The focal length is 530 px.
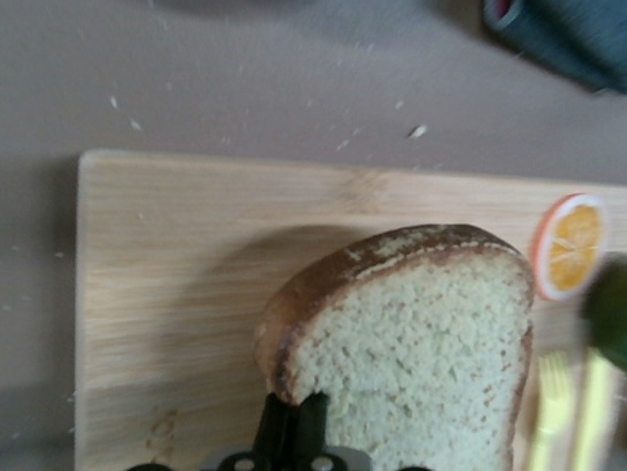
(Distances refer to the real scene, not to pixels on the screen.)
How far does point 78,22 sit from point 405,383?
0.147 m

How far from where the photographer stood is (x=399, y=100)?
21.8cm

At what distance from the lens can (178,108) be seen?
0.580ft

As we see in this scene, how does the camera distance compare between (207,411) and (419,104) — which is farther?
(419,104)

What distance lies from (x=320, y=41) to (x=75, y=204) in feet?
0.337

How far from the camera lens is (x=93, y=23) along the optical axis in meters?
0.159

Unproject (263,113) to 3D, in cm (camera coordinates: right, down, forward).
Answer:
(-1.8, -4.4, 19.1)

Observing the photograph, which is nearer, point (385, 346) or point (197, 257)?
point (385, 346)

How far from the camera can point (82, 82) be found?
0.162m

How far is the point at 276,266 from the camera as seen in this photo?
0.634ft

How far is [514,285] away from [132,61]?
0.463ft

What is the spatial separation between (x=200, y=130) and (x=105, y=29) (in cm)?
4.2

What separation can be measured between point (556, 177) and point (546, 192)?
3.1cm

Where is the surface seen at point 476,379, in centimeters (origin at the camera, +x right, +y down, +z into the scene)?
(5.5, 4.8, 17.5)

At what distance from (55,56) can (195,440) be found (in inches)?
5.40

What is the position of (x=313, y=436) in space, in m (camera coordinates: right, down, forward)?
(0.000, 0.051, 0.133)

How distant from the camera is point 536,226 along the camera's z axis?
0.256 meters

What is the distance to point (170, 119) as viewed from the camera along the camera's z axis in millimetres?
177

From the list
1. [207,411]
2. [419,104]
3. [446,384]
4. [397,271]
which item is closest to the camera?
[397,271]

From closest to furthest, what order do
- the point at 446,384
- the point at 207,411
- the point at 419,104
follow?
the point at 446,384
the point at 207,411
the point at 419,104

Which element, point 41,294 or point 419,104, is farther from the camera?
point 419,104

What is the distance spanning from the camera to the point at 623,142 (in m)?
0.299

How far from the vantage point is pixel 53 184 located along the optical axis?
165 millimetres
